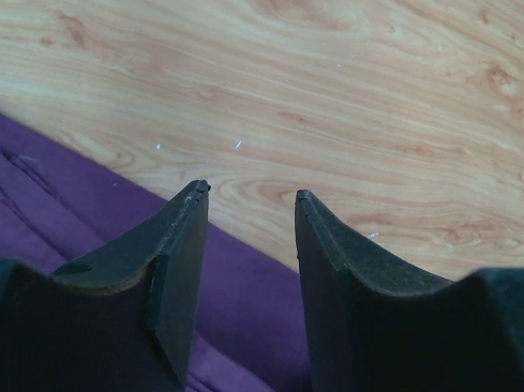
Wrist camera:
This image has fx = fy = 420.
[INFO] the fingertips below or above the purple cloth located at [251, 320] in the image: above
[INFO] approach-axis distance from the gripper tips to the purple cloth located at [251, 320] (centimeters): 2.4
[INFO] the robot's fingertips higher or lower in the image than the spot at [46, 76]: lower
